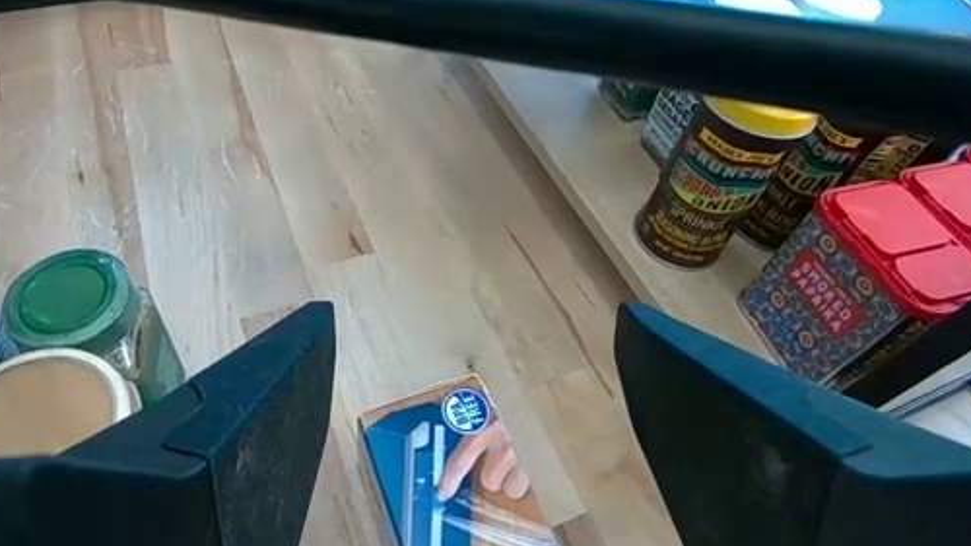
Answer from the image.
**Question:** Is the fingertip distance to the blue box at pixel column 447, row 475 shorter than 40 cm? True or false?
**Answer:** true

